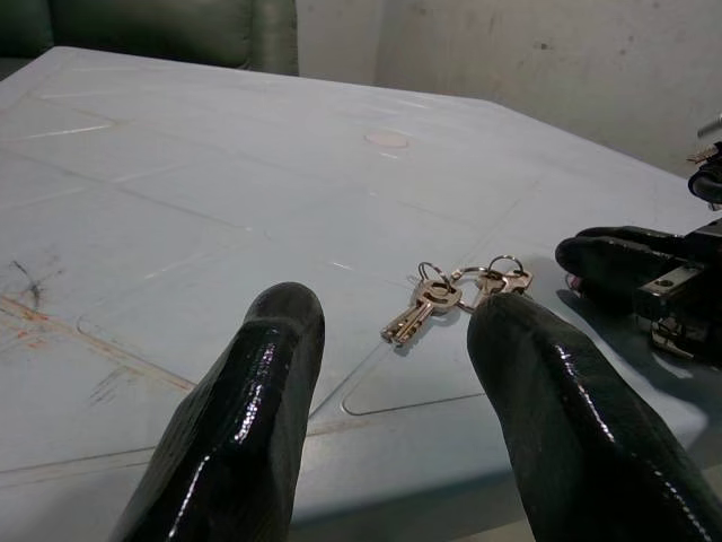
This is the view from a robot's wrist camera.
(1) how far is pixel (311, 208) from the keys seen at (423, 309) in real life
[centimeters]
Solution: 13.0
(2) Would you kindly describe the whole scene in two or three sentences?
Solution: Two glossy black gripper fingers reach over a worn, pale table with a small bunch of metal keys on it. Part of another black gripper is visible at the right edge. Behind the table are a dark green padded surface and a plain, marked wall.
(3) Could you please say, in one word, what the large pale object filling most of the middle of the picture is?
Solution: Table
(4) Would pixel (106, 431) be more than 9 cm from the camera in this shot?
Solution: Yep
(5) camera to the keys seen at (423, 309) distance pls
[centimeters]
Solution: 22.4
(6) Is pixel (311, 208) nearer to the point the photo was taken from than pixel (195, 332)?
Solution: Nope
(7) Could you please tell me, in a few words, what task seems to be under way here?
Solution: Possibly picking up keys
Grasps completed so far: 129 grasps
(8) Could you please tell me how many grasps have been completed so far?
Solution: 129 grasps
